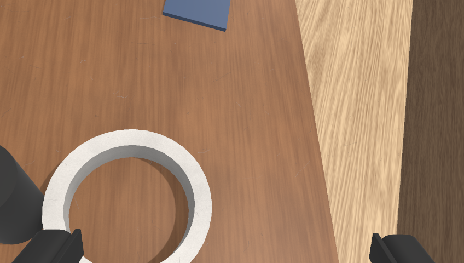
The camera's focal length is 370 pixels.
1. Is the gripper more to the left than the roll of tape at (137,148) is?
Nope
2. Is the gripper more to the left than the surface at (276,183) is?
Yep
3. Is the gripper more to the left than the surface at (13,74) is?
Nope
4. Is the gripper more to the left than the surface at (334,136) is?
Yep
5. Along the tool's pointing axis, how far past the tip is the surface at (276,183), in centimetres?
15.4
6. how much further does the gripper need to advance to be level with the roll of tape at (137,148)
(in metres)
0.129
